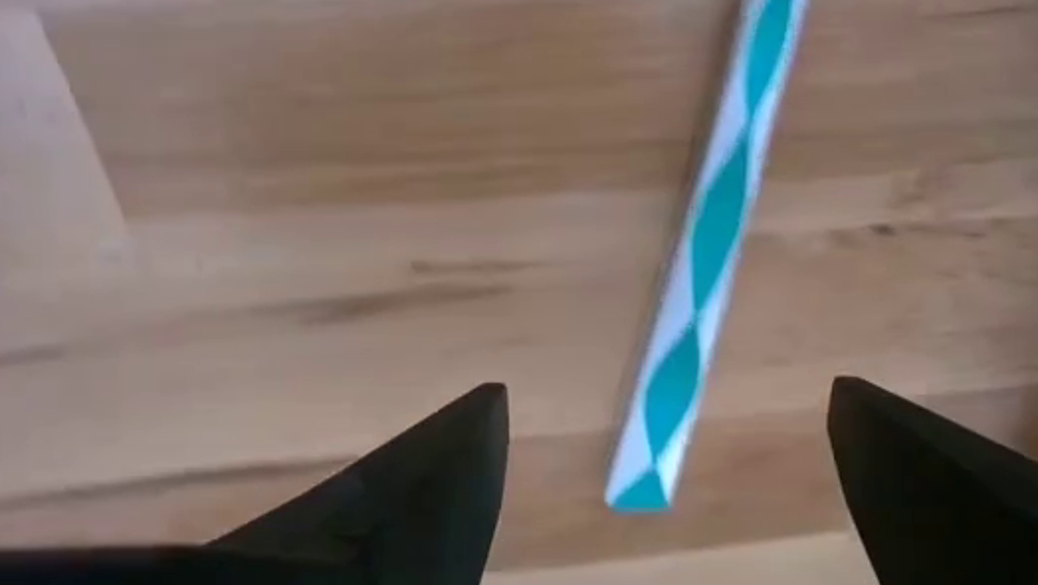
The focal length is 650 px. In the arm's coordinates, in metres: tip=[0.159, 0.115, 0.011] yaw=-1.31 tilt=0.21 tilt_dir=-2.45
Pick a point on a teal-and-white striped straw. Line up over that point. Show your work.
Teal-and-white striped straw: at (672, 369)
Where the gripper would land: (654, 343)
Error right in the picture ≈ 0.004 m
Error up in the picture ≈ -0.006 m
Picture right, in the arm's axes = (cos(yaw), sin(yaw)) = (cos(-1.31), sin(-1.31)) = (0.258, -0.966)
Picture up, in the arm's axes = (-sin(yaw), cos(yaw)) = (0.966, 0.258)
Move = error right × picture right + error up × picture up = 0.004 × (0.258, -0.966) + (-0.006) × (0.966, 0.258) = (-0.005, -0.005) m
Target = tip + move = (0.159, 0.115) + (-0.005, -0.005) = (0.154, 0.110) m
Length of the move = √((-0.005)² + (-0.005)²) = 0.007 m
Lined up before moving (within 0.02 m)? 0.007 < 0.02, so yes
